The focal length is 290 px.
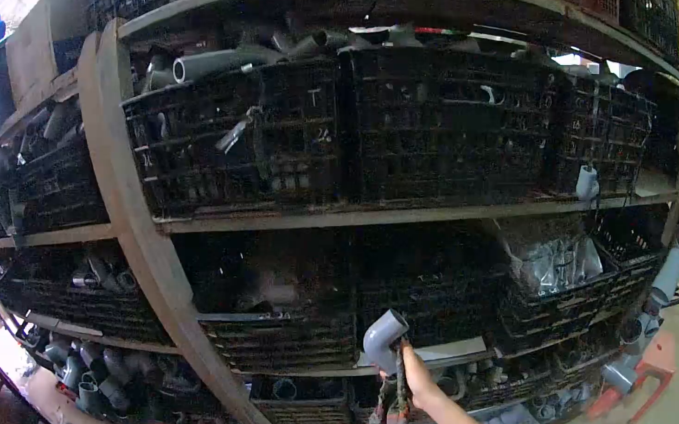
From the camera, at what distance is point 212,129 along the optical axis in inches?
12.48

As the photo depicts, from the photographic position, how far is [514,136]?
326mm

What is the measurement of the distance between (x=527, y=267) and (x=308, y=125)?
1.632 feet

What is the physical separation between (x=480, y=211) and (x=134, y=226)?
56.3cm

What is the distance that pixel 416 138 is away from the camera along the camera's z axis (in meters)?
0.333

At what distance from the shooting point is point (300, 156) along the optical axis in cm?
33.9

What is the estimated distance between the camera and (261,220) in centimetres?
39.2

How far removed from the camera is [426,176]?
35.1 centimetres

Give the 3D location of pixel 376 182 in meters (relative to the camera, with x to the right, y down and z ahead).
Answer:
(0.046, -0.036, 0.354)

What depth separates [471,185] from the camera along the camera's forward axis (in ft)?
1.162

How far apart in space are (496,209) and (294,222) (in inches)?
11.50

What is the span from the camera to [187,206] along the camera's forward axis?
36.8 cm

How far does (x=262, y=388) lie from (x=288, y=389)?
0.069 metres

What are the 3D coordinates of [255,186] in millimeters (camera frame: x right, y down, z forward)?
(-108, -33, 356)

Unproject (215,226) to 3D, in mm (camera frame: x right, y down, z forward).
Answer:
(-191, 22, 410)

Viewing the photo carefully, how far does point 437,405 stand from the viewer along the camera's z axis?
317mm

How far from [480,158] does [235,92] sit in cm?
31.8
